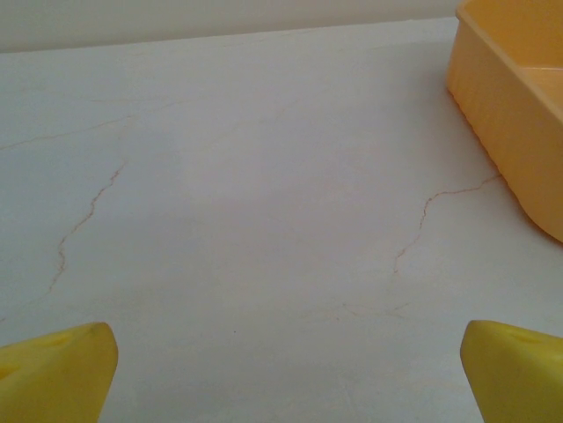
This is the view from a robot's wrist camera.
Q: sideways offset the orange tray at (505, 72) vs gripper
Round it.
A: Something like 13 centimeters right.
Q: After going 23 centimeters forward, am I still short of the orange tray?
A: No
Q: Tool frame: the orange tray's up/down offset from the tool axis? Round it.
A: Offset is 6 centimeters up.
